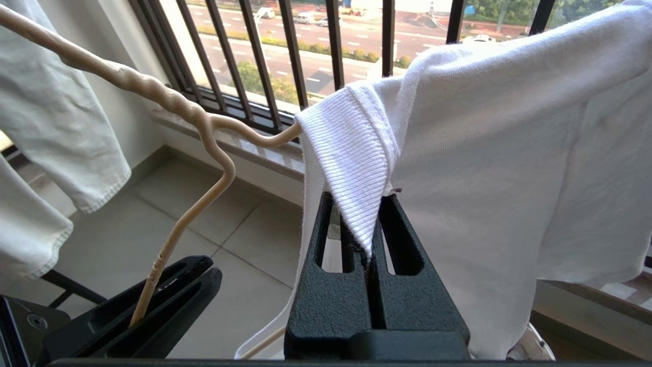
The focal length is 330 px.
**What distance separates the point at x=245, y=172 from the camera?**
132.8 cm

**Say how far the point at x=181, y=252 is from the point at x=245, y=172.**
38.8 cm

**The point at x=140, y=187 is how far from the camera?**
154.0 cm

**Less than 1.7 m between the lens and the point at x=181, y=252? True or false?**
True

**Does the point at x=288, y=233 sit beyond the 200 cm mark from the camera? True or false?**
False

